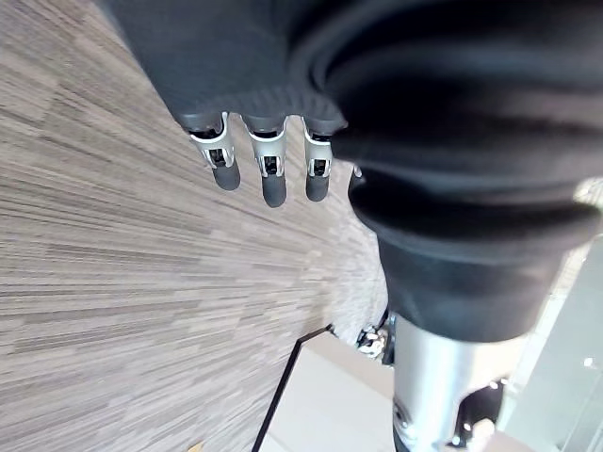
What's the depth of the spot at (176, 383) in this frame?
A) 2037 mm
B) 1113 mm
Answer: B
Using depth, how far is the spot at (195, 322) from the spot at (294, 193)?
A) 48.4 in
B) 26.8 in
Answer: B
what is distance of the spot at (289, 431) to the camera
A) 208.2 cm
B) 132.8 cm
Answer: A
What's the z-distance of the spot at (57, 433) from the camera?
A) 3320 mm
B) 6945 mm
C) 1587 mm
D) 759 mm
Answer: D
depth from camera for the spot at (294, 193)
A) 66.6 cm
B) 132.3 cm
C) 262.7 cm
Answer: B
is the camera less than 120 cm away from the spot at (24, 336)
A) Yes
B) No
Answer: A
